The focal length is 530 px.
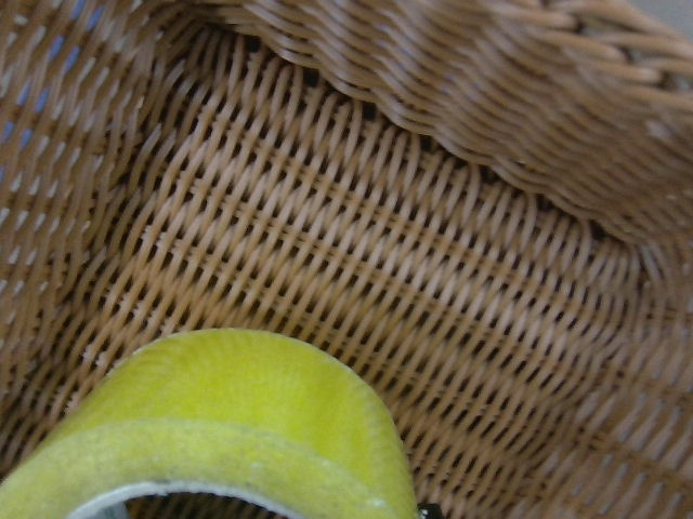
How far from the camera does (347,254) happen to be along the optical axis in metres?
0.180

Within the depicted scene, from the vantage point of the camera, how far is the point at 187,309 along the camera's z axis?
0.602ft

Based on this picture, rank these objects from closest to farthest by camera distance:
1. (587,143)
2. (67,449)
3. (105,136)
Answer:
(67,449) → (587,143) → (105,136)

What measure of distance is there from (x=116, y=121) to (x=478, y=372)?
0.148m

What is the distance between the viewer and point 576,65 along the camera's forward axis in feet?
0.410

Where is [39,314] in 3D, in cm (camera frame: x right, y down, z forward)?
(-11.8, 1.8, 17.7)

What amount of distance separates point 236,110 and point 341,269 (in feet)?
0.210

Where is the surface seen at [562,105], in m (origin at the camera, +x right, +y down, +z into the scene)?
(0.046, -0.041, 0.140)

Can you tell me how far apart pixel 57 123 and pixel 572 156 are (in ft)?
0.510

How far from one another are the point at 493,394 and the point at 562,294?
43 millimetres

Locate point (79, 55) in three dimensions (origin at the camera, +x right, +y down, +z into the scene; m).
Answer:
(-0.091, -0.061, 0.155)

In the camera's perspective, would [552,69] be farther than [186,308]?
No

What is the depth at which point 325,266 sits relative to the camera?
0.182m

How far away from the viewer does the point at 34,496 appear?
0.115 meters

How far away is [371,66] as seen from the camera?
0.159 m

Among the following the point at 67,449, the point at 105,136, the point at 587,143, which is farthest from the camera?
the point at 105,136

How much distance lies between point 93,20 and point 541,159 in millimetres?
140

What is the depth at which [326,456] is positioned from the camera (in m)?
0.114

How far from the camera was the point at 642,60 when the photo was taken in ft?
0.390

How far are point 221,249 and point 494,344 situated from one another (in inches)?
3.91

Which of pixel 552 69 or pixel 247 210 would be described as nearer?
pixel 552 69

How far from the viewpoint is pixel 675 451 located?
174mm
